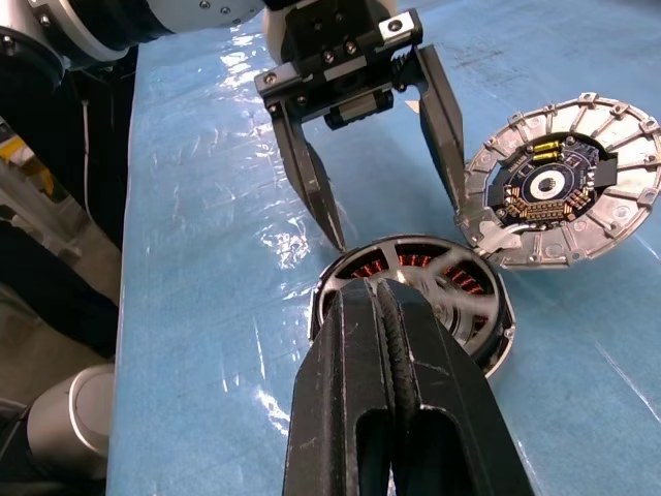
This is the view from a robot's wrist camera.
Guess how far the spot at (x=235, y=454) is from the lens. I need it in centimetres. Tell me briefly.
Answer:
Measured from the camera, the spot at (x=235, y=454) is 18.9 cm away.
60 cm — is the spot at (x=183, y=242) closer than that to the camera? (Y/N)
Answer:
Y
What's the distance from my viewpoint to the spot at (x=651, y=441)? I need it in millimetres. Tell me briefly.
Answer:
The depth of the spot at (x=651, y=441) is 159 mm.
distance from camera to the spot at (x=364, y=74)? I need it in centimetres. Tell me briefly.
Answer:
From the viewpoint of this photo, the spot at (x=364, y=74) is 19.0 cm away.
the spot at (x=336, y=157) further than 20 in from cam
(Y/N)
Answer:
N
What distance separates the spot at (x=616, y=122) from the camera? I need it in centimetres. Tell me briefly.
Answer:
Relative to the camera, the spot at (x=616, y=122) sits at a depth of 18.1 cm.
